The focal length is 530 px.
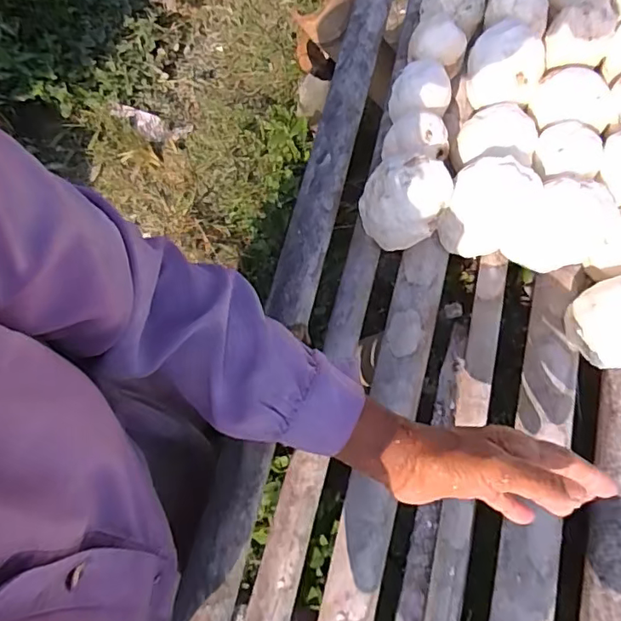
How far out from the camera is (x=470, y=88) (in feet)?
1.840

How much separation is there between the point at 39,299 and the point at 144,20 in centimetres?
130.7

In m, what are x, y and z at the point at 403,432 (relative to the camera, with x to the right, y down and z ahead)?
(0.064, 0.081, 0.375)

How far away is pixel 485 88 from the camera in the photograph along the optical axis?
55.2 cm

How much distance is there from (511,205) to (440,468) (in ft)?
0.890

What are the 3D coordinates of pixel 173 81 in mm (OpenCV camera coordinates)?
(-361, -608, 1318)

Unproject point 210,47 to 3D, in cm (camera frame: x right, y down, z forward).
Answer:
(-27.3, -72.1, 134.9)

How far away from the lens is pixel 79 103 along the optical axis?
4.109 feet

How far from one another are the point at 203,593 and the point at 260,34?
1327 mm

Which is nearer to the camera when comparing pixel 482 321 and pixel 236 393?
pixel 236 393

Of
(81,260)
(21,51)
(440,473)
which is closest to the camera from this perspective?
(81,260)

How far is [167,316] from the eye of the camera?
1.181ft

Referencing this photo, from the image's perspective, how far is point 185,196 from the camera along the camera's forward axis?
126.9 cm

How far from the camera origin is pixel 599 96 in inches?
20.77

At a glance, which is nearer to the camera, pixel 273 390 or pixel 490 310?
pixel 273 390

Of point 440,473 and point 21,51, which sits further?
point 21,51

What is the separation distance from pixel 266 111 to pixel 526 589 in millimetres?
1144

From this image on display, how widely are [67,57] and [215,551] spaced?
1233 millimetres

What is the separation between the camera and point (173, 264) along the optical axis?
0.372 metres

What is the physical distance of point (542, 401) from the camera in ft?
1.753

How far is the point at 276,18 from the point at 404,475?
135.1cm

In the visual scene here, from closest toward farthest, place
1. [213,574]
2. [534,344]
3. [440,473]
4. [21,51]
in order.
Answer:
[440,473] → [213,574] → [534,344] → [21,51]

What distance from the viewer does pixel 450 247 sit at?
544 millimetres
